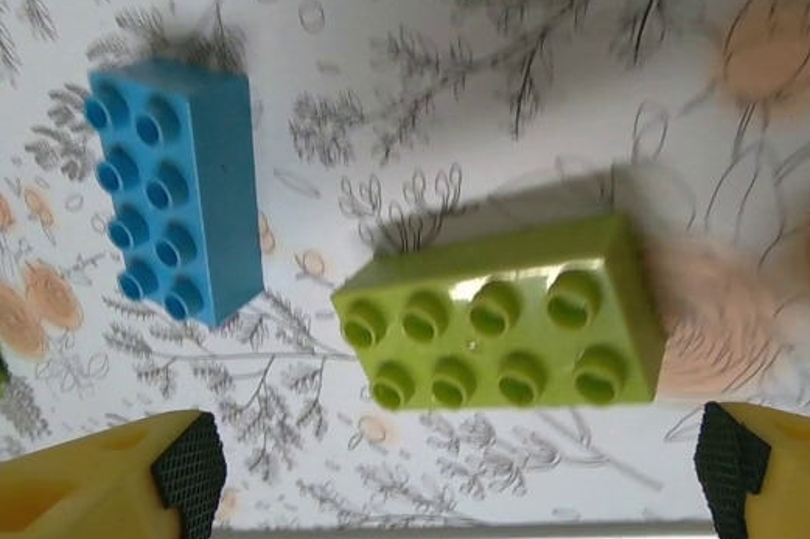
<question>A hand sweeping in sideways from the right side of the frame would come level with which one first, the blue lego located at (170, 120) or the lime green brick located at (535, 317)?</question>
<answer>the lime green brick</answer>
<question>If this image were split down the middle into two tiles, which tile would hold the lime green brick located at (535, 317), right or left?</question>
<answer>right</answer>
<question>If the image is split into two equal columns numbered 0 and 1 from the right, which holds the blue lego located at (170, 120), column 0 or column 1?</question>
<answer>column 1</answer>
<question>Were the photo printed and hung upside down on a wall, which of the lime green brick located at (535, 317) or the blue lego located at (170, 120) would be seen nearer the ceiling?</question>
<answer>the lime green brick</answer>
